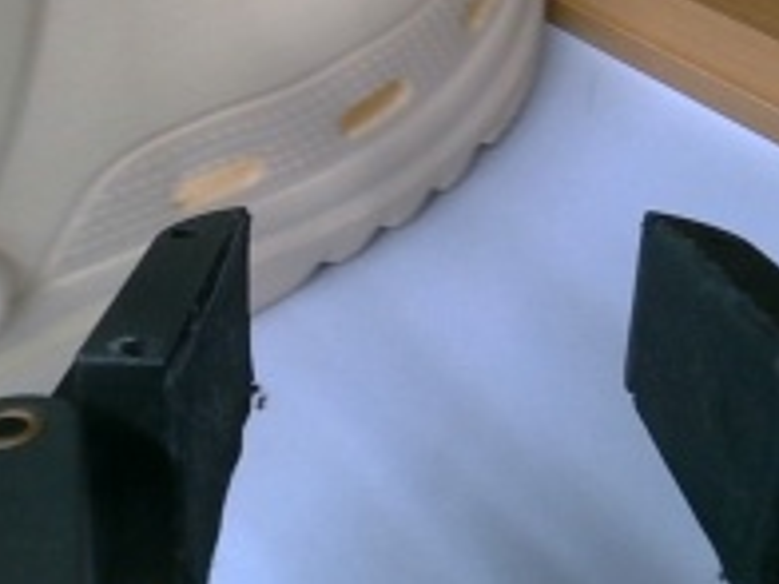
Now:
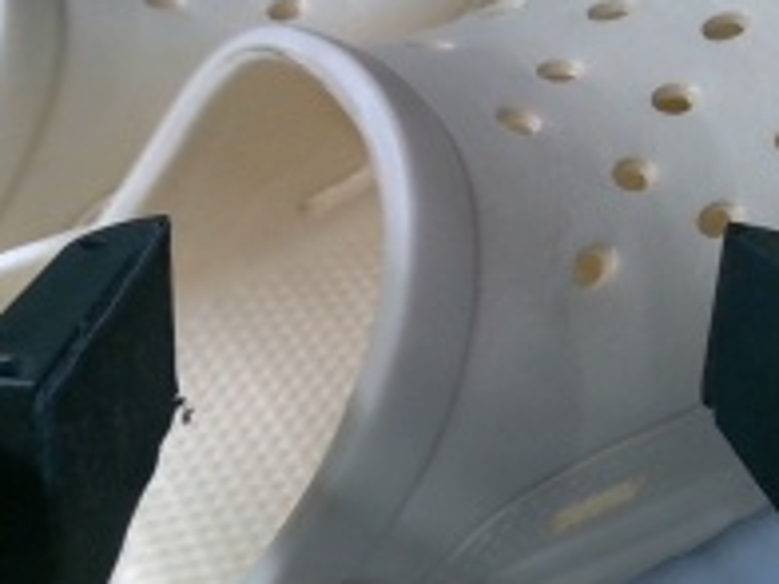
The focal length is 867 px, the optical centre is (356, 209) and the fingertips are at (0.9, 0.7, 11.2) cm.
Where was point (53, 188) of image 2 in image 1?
out of view
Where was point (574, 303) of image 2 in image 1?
out of view
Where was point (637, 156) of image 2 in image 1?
out of view
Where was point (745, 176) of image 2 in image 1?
out of view
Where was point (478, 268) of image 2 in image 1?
out of view
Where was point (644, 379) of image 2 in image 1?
[228, 59]
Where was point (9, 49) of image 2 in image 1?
out of view
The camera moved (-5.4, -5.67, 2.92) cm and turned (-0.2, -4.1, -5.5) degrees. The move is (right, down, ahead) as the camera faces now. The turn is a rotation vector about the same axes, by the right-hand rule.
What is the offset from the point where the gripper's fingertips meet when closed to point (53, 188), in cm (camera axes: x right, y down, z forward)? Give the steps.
In image 1: out of view, so can't triangulate
Estimated depth ~ 17.4 cm
Right of the camera = (x - centre x) * depth / focal length = (53 - 356) * 17.4 / 867 = -6.1 cm
Down from the camera = (y - centre y) * depth / focal length = (188 - 209) * 17.4 / 867 = -0.4 cm
From the fingertips = (right, down, depth) - fingertips = (-6.1, -0.4, 17.4) - (0.9, 0.7, 11.2) = (-7.0, -1.1, 6.2) cm
Between the fingers? no
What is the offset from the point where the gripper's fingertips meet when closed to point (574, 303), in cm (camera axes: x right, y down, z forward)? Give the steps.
In image 1: out of view, so can't triangulate
Estimated depth ~ 13.0 cm
Right of the camera = (x - centre x) * depth / focal length = (574 - 356) * 13.0 / 867 = 3.3 cm
Down from the camera = (y - centre y) * depth / focal length = (303 - 209) * 13.0 / 867 = 1.4 cm
From the fingertips = (right, down, depth) - fingertips = (3.3, 1.4, 13.0) - (0.9, 0.7, 11.2) = (2.4, 0.7, 1.8) cm
Between the fingers? maybe
